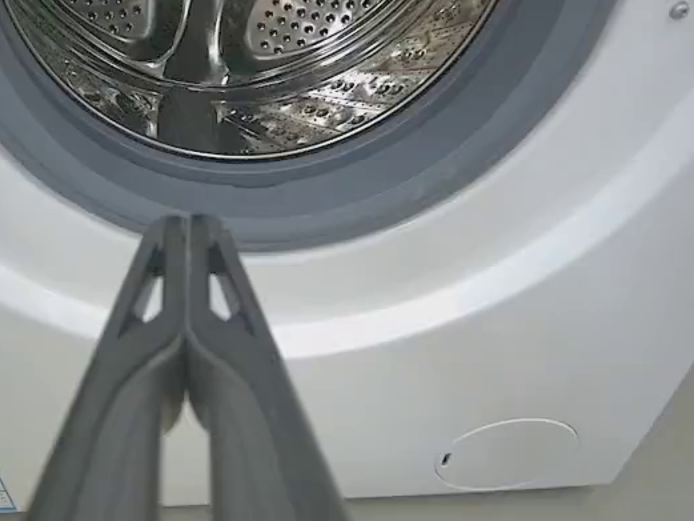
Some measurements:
**Tell me how far into the scene the spot at pixel [156, 144] sits, measured from the camera.**
Roughly 44.5 cm.

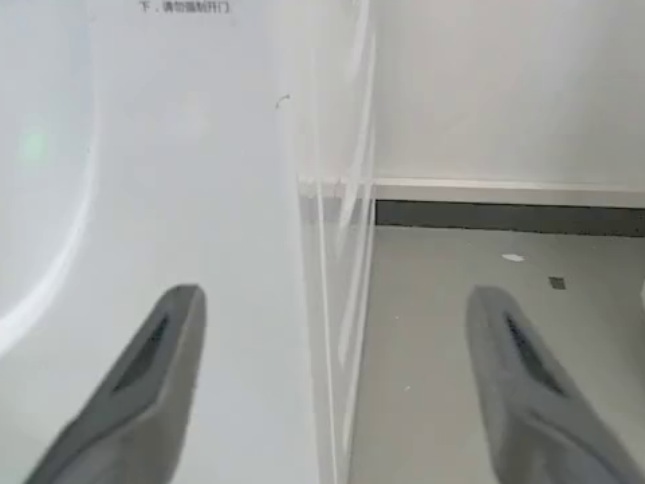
**Tell me how far into the scene the spot at pixel [42, 357] sits, measured from the camera.**
Roughly 32.8 cm.

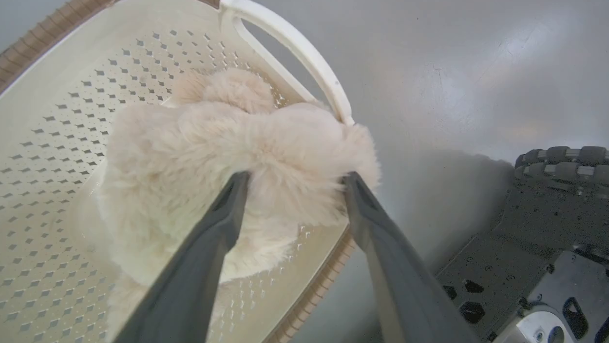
**Tell me how far into the scene the spot at pixel [303, 52] sits, measured from the camera.**
Roughly 15.0 cm.

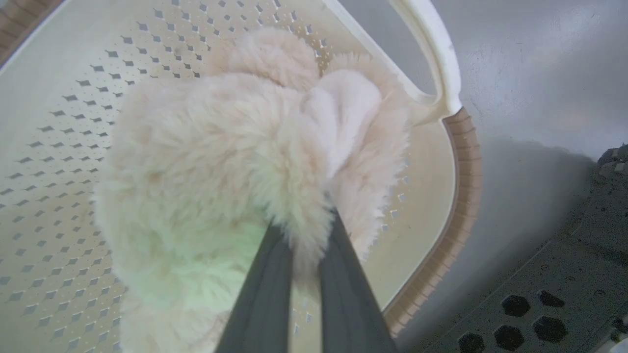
**Tell me how far into the scene the spot at pixel [484, 295] sits, measured from the camera.**
Roughly 31.8 cm.

